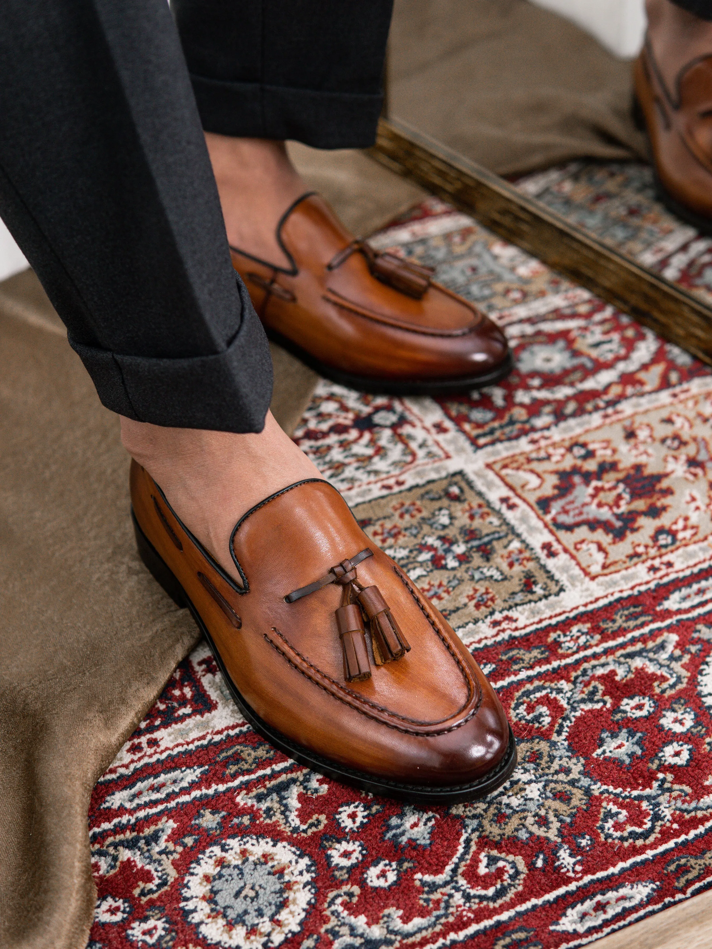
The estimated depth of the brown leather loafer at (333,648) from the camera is 26.4 inches.
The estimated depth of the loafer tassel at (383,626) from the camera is 26.0 inches.
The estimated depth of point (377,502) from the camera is 33.2 inches.
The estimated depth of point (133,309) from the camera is 23.9 inches.
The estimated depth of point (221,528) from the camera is 27.5 inches.
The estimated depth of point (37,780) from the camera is 26.6 inches.
